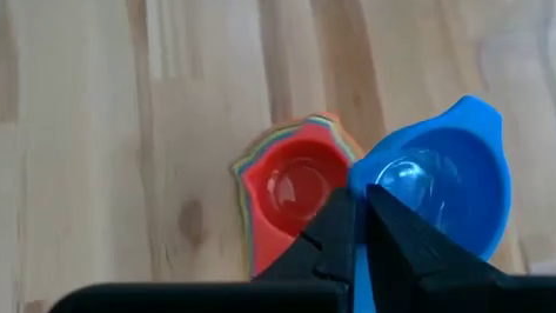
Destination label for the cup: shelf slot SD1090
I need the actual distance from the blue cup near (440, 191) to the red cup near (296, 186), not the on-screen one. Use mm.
118 mm

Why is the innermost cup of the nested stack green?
The innermost cup of the stack is actually red, not green.

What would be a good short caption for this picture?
Gripper holding a blue cup beside stacked cups

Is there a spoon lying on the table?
No, no spoon is visible.

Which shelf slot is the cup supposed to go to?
SD1090

